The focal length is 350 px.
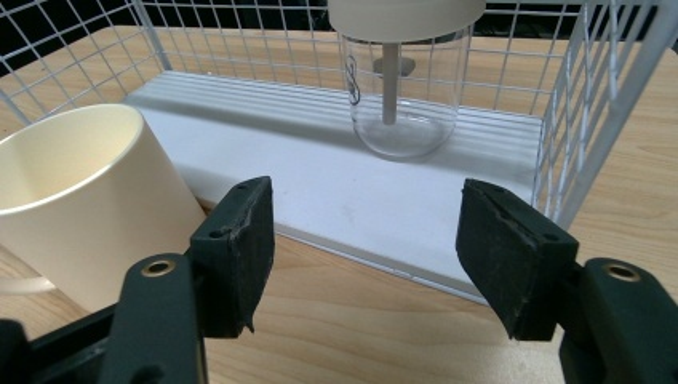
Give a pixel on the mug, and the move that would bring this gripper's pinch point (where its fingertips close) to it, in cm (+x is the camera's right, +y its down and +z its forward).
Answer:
(88, 199), offset (-11.2, -0.3, 3.0)

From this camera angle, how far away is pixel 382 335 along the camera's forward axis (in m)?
0.171

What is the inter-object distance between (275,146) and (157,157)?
0.104m

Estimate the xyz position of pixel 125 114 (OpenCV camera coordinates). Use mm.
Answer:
(-112, -41, 182)

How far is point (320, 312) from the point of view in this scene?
0.604ft

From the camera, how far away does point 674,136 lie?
0.794 feet

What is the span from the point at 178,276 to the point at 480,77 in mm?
333

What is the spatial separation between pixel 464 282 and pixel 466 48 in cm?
12.5

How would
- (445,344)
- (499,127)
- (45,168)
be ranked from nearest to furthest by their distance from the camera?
(445,344) → (45,168) → (499,127)

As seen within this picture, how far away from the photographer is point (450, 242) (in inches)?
7.31

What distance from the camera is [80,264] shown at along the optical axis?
159 mm

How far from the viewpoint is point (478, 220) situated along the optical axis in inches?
3.57

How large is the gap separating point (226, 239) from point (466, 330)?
0.468ft

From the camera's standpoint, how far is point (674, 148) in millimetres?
235

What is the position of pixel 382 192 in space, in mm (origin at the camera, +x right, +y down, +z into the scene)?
(28, 1, 217)

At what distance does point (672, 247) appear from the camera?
0.185 metres

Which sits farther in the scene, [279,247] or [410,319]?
[279,247]

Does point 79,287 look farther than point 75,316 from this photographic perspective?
No
